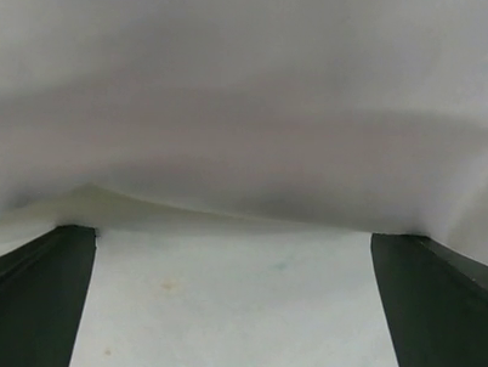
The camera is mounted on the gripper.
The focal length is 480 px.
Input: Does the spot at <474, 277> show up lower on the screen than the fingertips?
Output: Yep.
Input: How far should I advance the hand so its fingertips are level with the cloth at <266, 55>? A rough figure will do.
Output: About 2 cm along the axis.
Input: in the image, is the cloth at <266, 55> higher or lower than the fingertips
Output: The cloth at <266, 55> is higher in the image.
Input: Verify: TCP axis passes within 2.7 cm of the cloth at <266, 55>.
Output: Nope.
